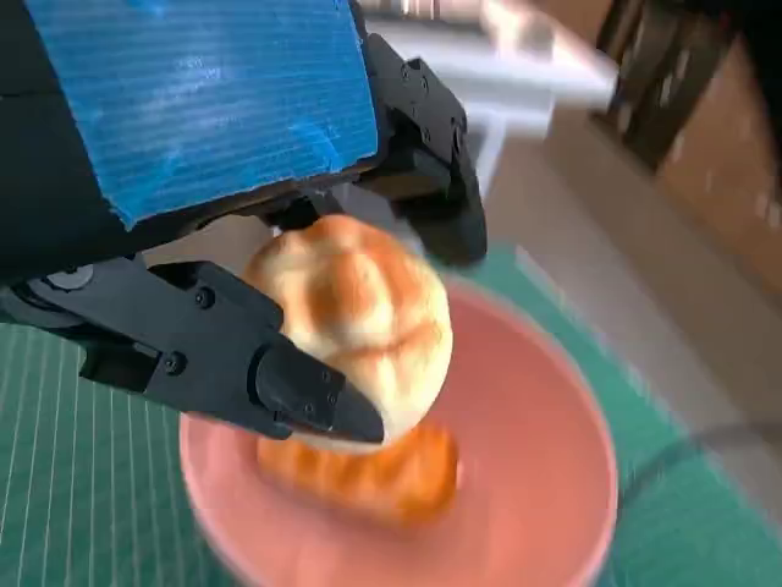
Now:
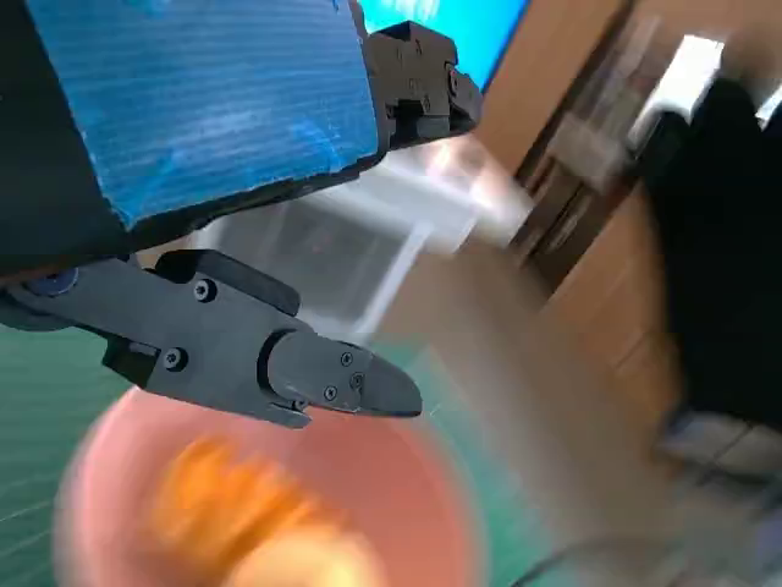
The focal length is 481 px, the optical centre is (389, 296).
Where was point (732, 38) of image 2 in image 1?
out of view
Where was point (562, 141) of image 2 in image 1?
out of view
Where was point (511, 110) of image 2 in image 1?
out of view
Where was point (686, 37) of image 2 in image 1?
out of view
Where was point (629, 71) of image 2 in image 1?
out of view
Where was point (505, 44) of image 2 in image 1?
out of view
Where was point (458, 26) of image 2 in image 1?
out of view
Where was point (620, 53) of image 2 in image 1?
out of view
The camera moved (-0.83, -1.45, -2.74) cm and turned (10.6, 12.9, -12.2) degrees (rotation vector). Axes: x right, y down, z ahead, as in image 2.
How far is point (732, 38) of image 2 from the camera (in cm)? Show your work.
Match in image 1: out of view, so can't triangulate
Estimated depth ≈ 247.0 cm
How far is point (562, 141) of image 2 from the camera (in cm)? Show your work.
Match in image 1: out of view, so can't triangulate
Estimated depth ≈ 335.3 cm
